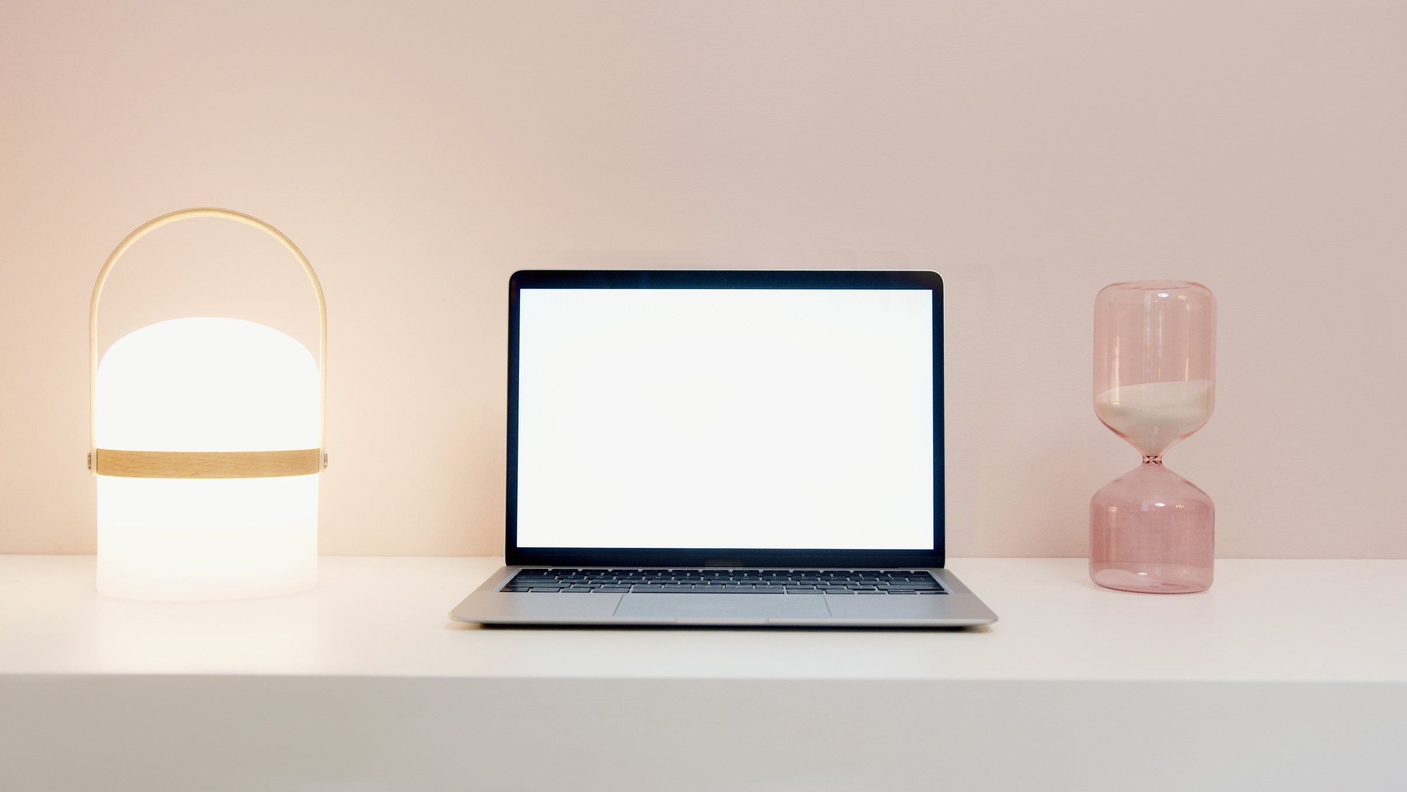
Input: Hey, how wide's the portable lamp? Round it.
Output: I'd say 15 cm.
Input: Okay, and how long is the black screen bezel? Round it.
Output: It's 30 cm long.
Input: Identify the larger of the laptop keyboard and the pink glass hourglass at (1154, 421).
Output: That's the laptop keyboard.
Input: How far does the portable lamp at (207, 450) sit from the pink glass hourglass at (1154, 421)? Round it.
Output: roughly 61 cm
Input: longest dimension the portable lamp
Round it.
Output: It comes to about 24 cm.
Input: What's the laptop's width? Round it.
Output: Roughly 30 cm.
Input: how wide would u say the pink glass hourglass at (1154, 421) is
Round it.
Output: Somewhere near 7 cm.
